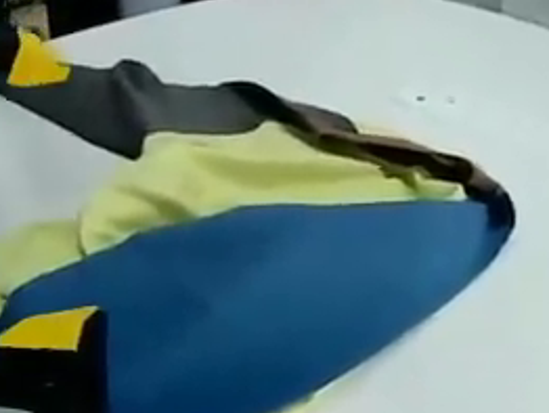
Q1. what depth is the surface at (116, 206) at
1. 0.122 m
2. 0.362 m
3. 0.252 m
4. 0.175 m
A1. 3. 0.252 m

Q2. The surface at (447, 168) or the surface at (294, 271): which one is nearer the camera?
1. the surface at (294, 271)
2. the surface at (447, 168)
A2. 1. the surface at (294, 271)

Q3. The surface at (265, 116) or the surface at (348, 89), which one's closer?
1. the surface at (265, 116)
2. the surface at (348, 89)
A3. 1. the surface at (265, 116)

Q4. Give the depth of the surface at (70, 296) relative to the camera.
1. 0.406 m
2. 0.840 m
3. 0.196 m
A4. 3. 0.196 m

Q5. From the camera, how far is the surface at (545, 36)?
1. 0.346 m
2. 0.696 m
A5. 2. 0.696 m

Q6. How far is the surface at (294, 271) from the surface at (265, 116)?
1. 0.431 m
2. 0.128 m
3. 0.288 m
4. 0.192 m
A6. 4. 0.192 m

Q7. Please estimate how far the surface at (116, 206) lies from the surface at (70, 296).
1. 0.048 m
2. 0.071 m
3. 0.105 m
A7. 2. 0.071 m

